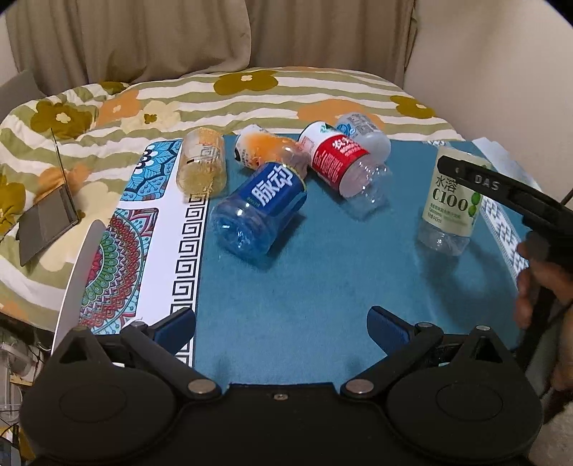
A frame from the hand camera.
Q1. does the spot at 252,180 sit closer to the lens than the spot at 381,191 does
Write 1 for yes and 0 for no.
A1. 1

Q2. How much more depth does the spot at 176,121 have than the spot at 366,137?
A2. 0.490 m.

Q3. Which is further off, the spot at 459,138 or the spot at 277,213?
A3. The spot at 459,138.

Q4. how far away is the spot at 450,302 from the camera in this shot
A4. 0.243 m.

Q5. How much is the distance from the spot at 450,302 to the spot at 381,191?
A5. 0.158 m.

